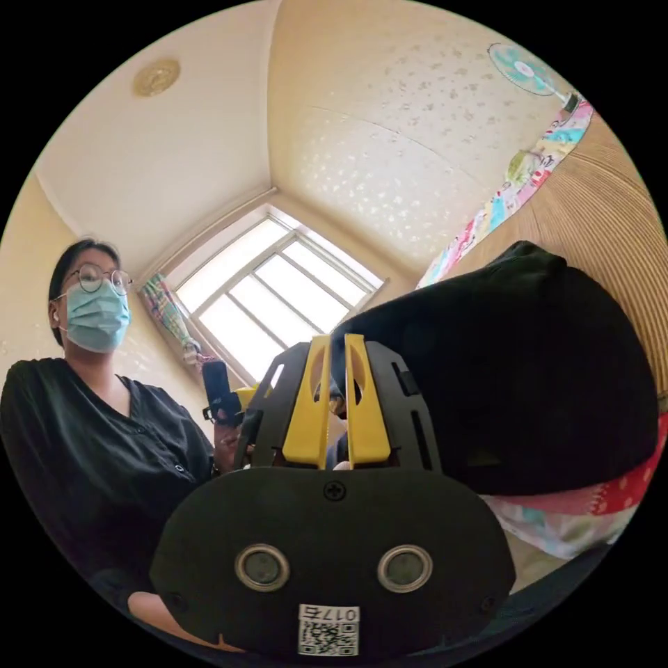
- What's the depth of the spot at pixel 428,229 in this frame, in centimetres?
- It's roughly 170.5 centimetres from the lens.
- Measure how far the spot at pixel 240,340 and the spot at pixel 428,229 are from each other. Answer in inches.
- Looks like 97.9 inches.
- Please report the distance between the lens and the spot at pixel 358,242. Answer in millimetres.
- It's roughly 2514 millimetres from the lens.
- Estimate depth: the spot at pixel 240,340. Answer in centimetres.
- Estimated at 225.3 centimetres.
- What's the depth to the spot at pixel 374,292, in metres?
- I'd say 2.305 metres.
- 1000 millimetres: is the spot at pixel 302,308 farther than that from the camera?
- yes
